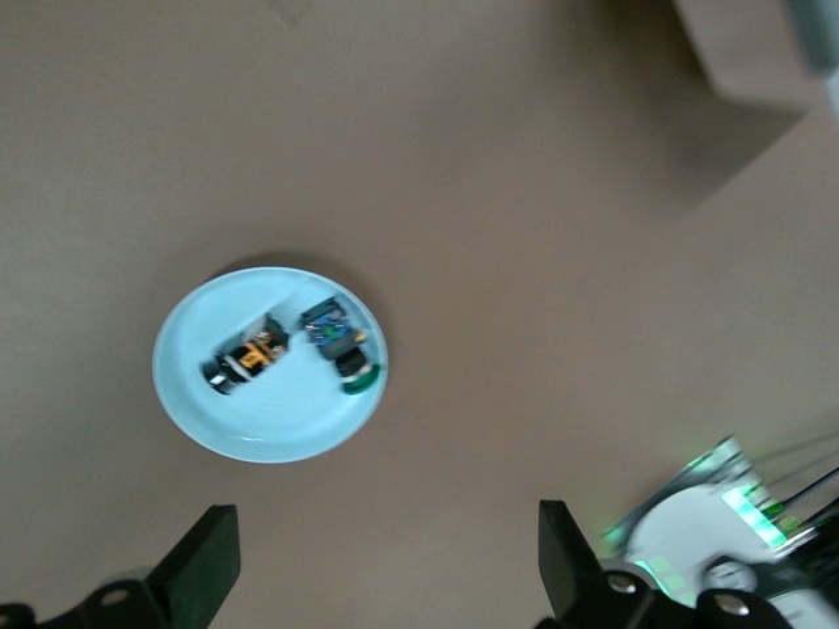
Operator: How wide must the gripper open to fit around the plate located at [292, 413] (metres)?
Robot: The width of the plate located at [292, 413] is 0.188 metres.
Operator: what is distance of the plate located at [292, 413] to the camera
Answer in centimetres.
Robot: From the viewpoint of this photo, the plate located at [292, 413] is 46.5 centimetres away.
